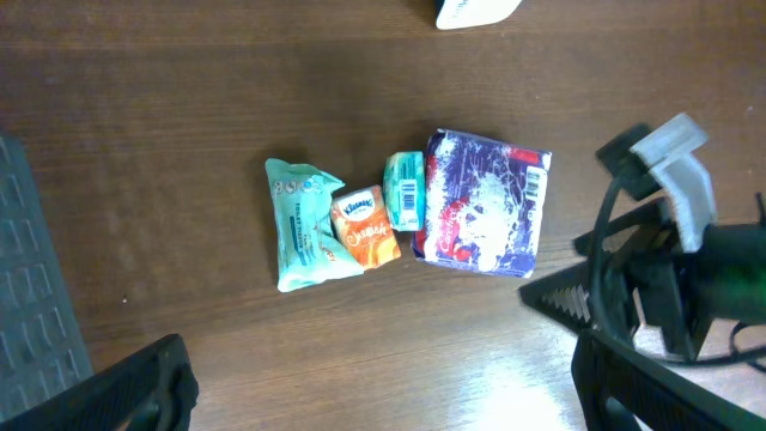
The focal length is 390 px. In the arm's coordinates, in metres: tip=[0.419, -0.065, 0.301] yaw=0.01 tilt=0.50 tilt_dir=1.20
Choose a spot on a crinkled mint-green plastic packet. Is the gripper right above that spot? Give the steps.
Crinkled mint-green plastic packet: pixel (315, 259)
Going straight down, the gripper lands at: (324, 254)
Error right in the picture: about -0.008 m
Error up in the picture: about -0.005 m
Picture right, in the arm's axes = (cos(yaw), sin(yaw)) = (cos(0.01), sin(0.01)) = (1.000, 0.010)
Picture up, in the arm's axes = (-sin(yaw), cos(yaw)) = (-0.010, 1.000)
Move = error right * picture right + error up * picture up = -0.008 * (1.000, 0.010) + (-0.005) * (-0.010, 1.000) = (-0.008, -0.005) m
New position = tip + move = (0.419, -0.065) + (-0.008, -0.005) = (0.411, -0.070) m
Distance to move = sqrt((-0.008)^2 + (-0.005)^2) = 0.009 m
Lined up (within 0.02 m)? 0.009 < 0.02, so yes
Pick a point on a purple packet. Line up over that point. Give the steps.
Purple packet: pixel (476, 237)
Going straight down, the gripper lands at: (324, 254)
Error right in the picture: about 0.142 m
Error up in the picture: about 0.016 m
Picture right, in the arm's axes = (cos(yaw), sin(yaw)) = (cos(0.01), sin(0.01)) = (1.000, 0.010)
Picture up, in the arm's axes = (-sin(yaw), cos(yaw)) = (-0.010, 1.000)
Move = error right * picture right + error up * picture up = 0.142 * (1.000, 0.010) + 0.016 * (-0.010, 1.000) = (0.142, 0.017) m
New position = tip + move = (0.419, -0.065) + (0.142, 0.017) = (0.561, -0.048) m
Distance to move = sqrt(0.142^2 + 0.017^2) = 0.143 m
Lined up already (within 0.02 m)? 0.143 >= 0.02, so no
